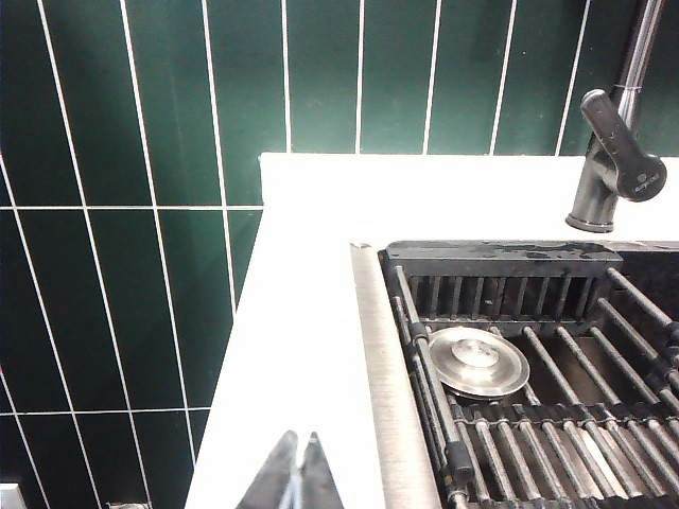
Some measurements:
For the point at (661, 434) versus the point at (462, 93), closer to the camera is the point at (661, 434).
The distance from the point at (283, 36) to the point at (462, 93) is 199 millimeters.
The scene depth at the point at (253, 27) is 487 millimeters.
Relative to the camera, the point at (283, 36) sits at a depth of 493 millimeters.
